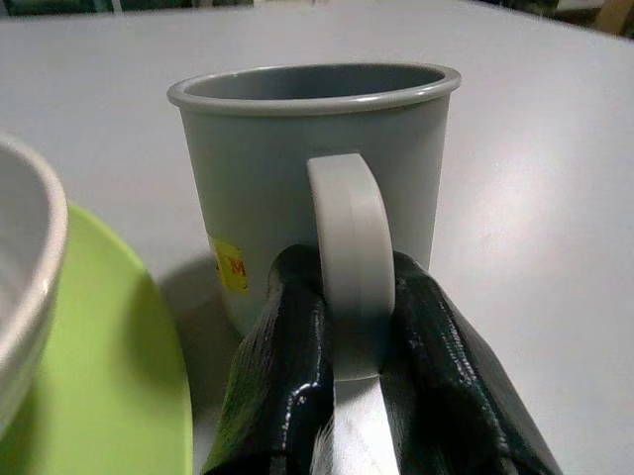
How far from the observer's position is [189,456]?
105 mm

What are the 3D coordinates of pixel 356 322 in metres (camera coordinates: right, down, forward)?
(0.007, 0.016, 0.070)

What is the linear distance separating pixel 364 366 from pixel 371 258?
0.92 inches

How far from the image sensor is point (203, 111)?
0.317ft

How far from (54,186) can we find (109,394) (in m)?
0.06

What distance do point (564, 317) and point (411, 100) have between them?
12.0 centimetres

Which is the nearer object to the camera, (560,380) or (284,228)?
(284,228)

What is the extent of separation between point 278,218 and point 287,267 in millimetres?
22

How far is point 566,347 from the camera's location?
14.6cm

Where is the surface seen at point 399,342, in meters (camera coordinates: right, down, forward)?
(0.014, 0.019, 0.067)

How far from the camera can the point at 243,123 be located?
0.302ft

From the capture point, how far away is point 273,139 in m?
0.09

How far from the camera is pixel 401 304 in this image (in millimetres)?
69

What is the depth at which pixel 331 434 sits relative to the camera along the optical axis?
0.220 ft

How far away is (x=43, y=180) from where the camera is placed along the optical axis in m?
0.10

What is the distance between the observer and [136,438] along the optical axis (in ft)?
0.35

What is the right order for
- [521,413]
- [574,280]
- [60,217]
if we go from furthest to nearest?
[574,280], [60,217], [521,413]

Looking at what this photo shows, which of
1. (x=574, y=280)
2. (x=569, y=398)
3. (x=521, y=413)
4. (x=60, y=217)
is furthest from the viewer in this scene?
(x=574, y=280)

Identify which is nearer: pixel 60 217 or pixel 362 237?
pixel 362 237

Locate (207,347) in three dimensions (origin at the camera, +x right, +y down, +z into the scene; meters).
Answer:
(-0.039, 0.042, 0.144)

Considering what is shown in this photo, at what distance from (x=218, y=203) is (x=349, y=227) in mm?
55

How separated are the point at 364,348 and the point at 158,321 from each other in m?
0.09
